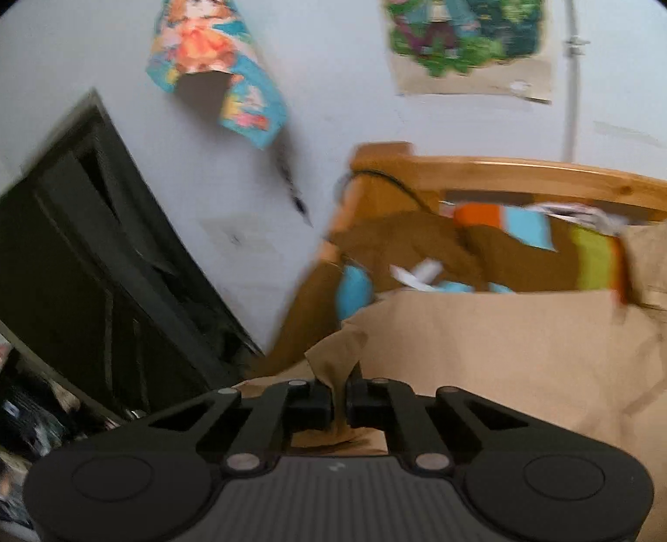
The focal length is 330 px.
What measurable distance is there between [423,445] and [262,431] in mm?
37

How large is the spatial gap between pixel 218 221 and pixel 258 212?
0.134 meters

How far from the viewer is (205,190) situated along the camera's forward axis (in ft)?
2.350

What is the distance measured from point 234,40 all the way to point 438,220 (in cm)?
38.6

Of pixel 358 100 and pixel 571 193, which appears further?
pixel 358 100

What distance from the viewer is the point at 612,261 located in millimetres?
334

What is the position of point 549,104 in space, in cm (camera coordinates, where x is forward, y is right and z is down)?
(37.0, 33.6, -26.8)

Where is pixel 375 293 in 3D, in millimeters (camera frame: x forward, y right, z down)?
(329, 43, 23)

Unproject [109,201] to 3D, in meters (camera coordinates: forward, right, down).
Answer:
(0.855, -0.738, -0.238)

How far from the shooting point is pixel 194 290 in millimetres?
1016

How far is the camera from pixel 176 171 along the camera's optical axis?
2.287 ft

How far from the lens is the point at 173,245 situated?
35.42 inches

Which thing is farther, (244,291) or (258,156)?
(244,291)

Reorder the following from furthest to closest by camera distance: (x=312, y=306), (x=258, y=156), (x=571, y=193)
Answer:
(x=258, y=156), (x=571, y=193), (x=312, y=306)

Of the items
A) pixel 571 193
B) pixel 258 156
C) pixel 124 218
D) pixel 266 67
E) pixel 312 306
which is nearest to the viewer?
pixel 312 306

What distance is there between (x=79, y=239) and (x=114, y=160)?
0.856ft

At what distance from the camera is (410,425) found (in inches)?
2.81

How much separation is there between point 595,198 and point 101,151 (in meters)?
1.169

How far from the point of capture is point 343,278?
0.337m

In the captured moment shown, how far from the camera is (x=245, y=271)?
2.962 ft

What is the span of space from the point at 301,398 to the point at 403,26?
499 mm

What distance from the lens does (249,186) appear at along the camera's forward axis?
2.211 ft

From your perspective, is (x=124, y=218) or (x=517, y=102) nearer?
(x=517, y=102)
